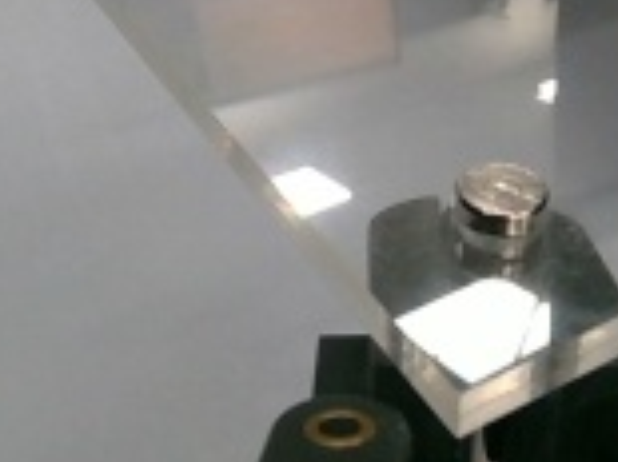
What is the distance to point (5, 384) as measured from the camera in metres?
0.13

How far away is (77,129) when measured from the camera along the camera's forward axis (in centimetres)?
16.6

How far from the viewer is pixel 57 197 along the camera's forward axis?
6.13 inches

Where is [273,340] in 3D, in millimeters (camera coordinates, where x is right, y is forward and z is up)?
(-5, 140, -18)

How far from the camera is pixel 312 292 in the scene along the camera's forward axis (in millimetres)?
142

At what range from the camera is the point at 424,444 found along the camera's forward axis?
8.1 cm

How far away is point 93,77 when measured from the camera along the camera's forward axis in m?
0.17

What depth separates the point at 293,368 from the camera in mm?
137

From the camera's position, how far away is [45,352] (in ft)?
0.45
